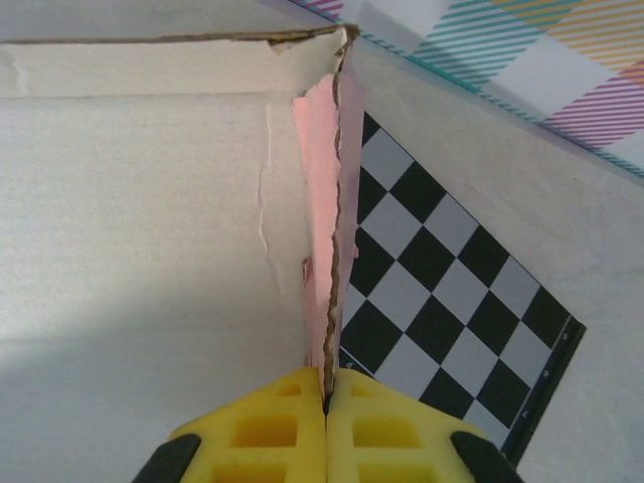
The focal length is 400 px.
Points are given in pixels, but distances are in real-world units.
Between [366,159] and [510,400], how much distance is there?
22.8 cm

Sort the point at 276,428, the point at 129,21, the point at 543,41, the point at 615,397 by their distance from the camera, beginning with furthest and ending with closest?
1. the point at 615,397
2. the point at 543,41
3. the point at 129,21
4. the point at 276,428

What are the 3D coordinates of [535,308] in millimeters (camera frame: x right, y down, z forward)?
(190, 57, 342)

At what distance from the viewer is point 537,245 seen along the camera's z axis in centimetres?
40.8

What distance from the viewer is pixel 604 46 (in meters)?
0.35

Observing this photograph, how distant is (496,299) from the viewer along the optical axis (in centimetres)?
33.2

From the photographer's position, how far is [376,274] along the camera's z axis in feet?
1.00

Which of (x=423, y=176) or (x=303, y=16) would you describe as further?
(x=303, y=16)

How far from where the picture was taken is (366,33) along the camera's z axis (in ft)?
1.34

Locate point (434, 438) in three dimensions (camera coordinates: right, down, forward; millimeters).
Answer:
(19, 31, 62)

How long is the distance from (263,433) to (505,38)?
16.56 inches

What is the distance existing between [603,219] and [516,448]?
0.28 metres

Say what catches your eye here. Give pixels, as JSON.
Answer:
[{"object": "paper box", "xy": [320, 201]}]

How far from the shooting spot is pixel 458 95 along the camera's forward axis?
0.42 meters

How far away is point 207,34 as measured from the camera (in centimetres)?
33.2

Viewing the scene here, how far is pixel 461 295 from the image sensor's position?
0.32 meters

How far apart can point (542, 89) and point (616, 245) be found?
0.19 metres
